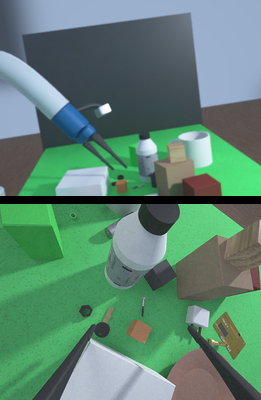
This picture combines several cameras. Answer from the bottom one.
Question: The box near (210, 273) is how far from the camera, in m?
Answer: The box near (210, 273) sits about 0.173 m away.

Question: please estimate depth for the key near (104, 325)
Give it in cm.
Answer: Looks like 18.2 cm.

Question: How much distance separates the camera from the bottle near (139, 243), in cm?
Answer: About 10.7 cm from the camera.

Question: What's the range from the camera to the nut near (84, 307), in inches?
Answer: Close to 6.8 in.

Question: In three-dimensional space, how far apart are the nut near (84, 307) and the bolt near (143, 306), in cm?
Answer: Roughly 9.3 cm.

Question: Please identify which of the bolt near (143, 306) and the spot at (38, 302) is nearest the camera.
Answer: The spot at (38, 302) is the nearer one.

